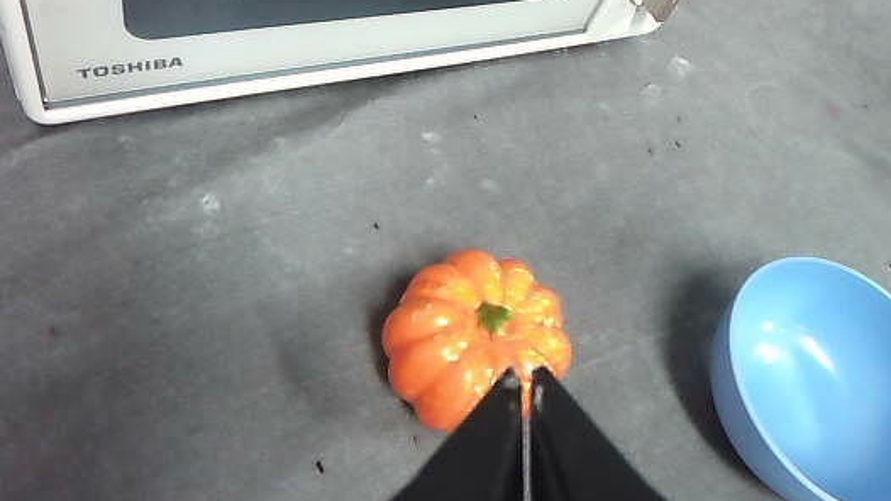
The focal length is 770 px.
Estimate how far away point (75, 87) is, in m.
0.324
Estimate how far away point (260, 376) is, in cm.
33.7
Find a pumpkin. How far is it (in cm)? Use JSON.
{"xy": [466, 334], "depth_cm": 33.3}
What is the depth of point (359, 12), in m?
0.370
